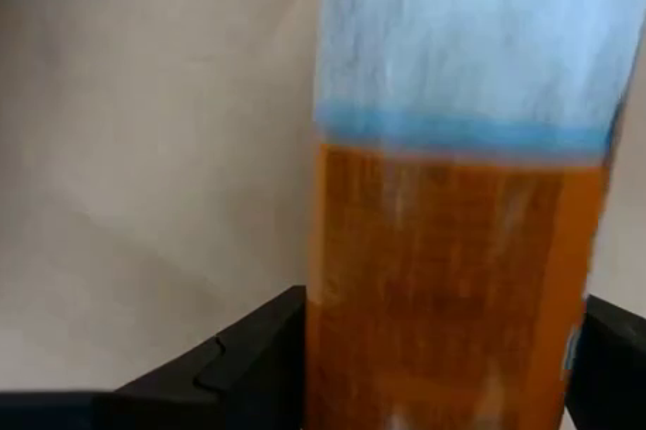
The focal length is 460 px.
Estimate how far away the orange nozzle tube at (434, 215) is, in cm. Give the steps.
True size ≈ 4.4 cm
Opposite edges: (316, 211), (598, 221)
Apparent size = √((598 - 316)² + (221 - 211)²) = 282 px
Depth = focal length × true size / apparent size = 460 × 4.4 / 282 = 7.2 cm
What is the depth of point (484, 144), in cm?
6.2
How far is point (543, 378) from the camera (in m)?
0.071
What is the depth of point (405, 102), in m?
0.063
